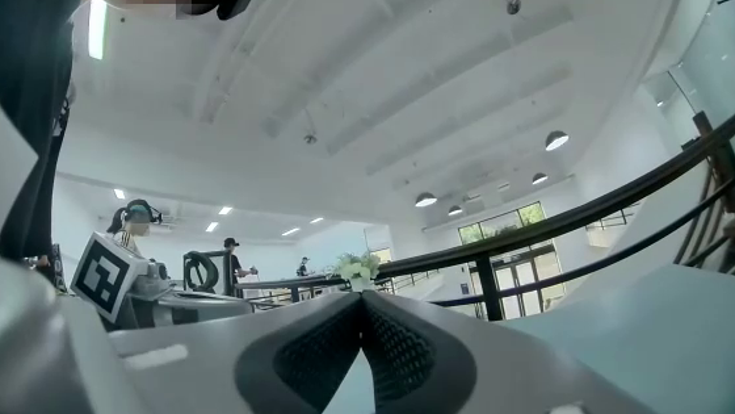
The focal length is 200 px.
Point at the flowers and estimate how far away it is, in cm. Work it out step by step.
Position in the image: (361, 266)
Opposite edges: (335, 266), (376, 274)
Span in pixels = √((376 - 335)² + (274 - 266)²) = 42 px
True span ≈ 15.1 cm
Depth = focal length × true span / span in pixels = 200 × 15.1 / 42 = 71.9 cm
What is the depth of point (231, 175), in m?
3.199
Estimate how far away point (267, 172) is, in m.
3.590
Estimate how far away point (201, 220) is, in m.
5.011
